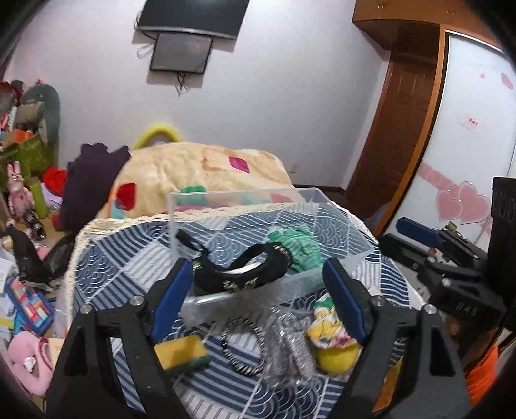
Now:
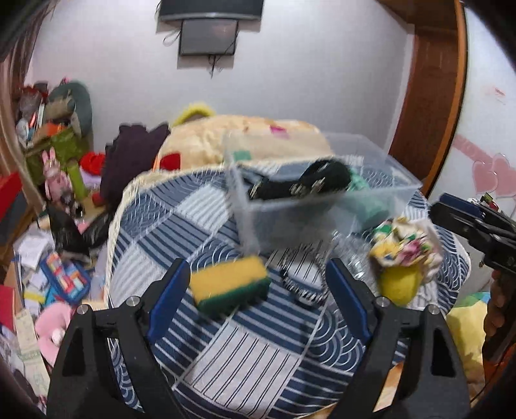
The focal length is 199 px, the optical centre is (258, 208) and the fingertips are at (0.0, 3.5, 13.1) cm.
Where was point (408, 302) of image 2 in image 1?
[345, 370]
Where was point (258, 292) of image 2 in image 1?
[200, 364]
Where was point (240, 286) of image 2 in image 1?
[182, 363]
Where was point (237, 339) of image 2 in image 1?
[186, 398]
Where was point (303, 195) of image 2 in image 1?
[237, 290]
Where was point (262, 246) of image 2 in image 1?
[204, 317]
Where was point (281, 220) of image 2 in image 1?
[218, 304]
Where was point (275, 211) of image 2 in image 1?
[210, 302]
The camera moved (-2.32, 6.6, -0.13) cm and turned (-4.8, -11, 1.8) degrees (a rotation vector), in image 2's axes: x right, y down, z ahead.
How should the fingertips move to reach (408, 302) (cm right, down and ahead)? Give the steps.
Same point in image 1: (345, 370)
Lens distortion: too large to triangulate
Depth by eye: about 13.9 cm
Right of the camera: about 15.0 cm
Down from the camera: about 9.4 cm
From the fingertips = (right, down, depth) - fingertips = (15.0, 9.4, 13.9) - (0.0, 3.5, 13.1) = (15.0, 5.9, 0.8) cm
Between the fingers? no
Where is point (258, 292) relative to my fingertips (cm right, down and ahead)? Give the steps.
Same point in image 1: (200, 364)
Lens distortion: too large to triangulate
Depth by eye: about 16.2 cm
Right of the camera: about 0.0 cm
Down from the camera: about 7.3 cm
From the fingertips = (right, down, depth) - fingertips = (0.0, 7.3, 16.2) - (0.0, 3.5, 13.1) = (0.0, 3.8, 3.1) cm
Between the fingers? no
